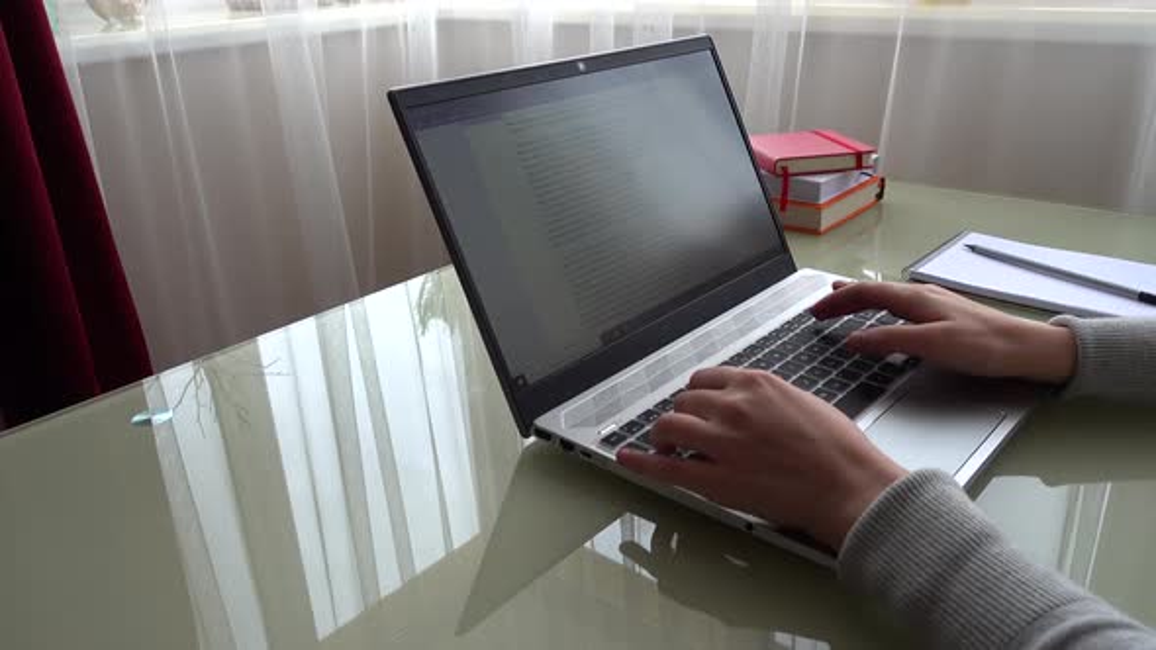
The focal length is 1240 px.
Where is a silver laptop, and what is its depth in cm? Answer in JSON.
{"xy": [653, 267], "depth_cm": 88.4}
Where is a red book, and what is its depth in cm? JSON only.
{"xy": [808, 155], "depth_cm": 121.7}
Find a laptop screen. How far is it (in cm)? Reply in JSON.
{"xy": [596, 204], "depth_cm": 85.4}
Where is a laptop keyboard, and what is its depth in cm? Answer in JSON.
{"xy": [800, 367], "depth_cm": 84.4}
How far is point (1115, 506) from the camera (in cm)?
73.3
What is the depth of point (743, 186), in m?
1.005
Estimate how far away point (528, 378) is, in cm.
77.5
